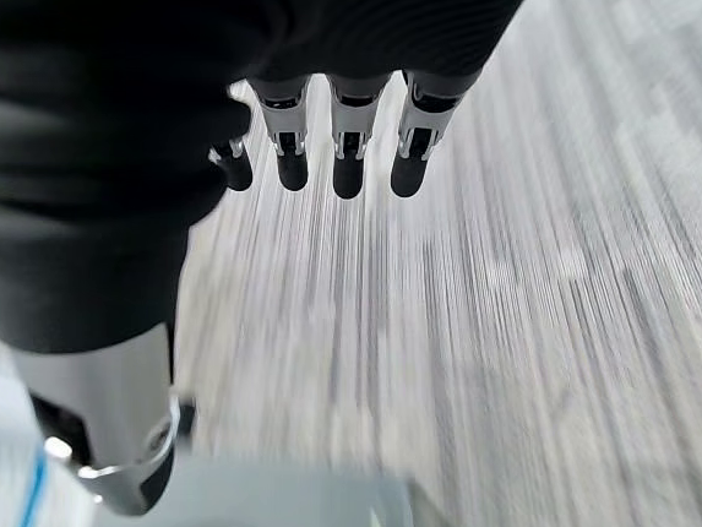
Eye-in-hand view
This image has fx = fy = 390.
<question>Please estimate how far the surface at (511, 270) lies from the surface at (629, 48).</question>
<answer>48.7 centimeters</answer>
<question>Depth of the surface at (325, 316) minus depth of the surface at (437, 118)?</question>
<answer>67.0 centimeters</answer>
<question>So how far away from us is the surface at (224, 261) in this picture?</question>
<answer>91.8 centimeters</answer>
